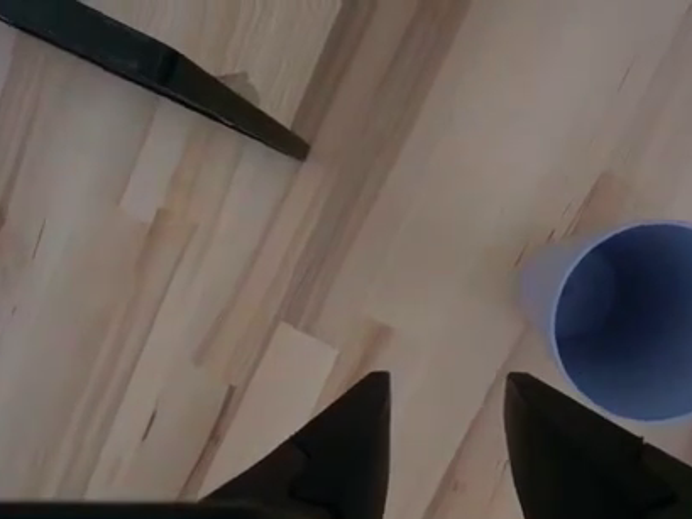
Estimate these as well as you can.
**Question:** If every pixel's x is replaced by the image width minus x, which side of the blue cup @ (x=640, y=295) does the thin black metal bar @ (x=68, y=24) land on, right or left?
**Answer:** right

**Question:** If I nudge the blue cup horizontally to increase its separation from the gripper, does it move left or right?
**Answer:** right

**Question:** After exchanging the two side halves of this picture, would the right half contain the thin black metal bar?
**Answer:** yes

